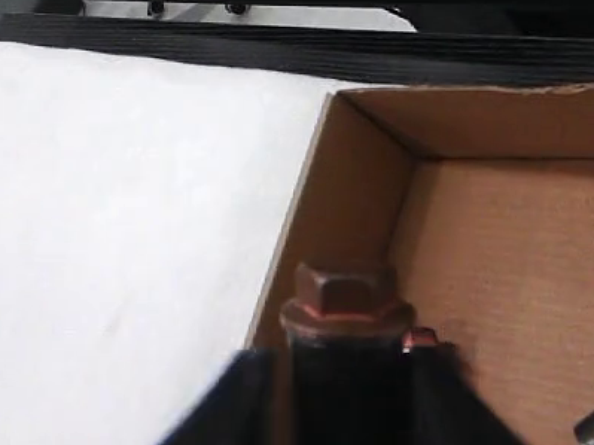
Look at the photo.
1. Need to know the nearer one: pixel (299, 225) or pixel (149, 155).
Pixel (299, 225).
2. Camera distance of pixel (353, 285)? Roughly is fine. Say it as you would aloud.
Ten centimetres.
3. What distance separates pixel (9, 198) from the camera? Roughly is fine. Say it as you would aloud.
Forty-seven centimetres.
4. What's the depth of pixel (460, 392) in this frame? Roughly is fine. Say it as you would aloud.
Ten centimetres.
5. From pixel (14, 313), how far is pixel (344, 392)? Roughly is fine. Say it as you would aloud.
Thirty-five centimetres.
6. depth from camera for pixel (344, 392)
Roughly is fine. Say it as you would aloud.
Ten centimetres.
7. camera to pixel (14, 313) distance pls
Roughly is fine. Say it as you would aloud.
Forty-one centimetres.
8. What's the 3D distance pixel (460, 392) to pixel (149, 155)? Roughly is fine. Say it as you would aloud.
Thirty-two centimetres.
